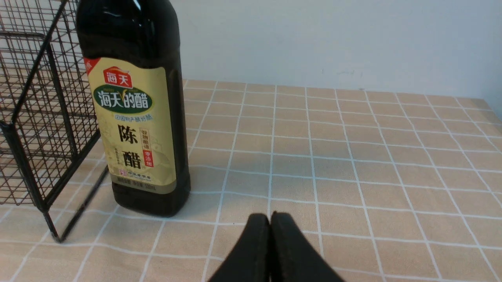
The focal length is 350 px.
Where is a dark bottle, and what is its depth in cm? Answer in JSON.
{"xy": [128, 29], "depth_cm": 21.6}
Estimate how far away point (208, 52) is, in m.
0.56
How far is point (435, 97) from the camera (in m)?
0.57
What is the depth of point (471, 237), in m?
0.33
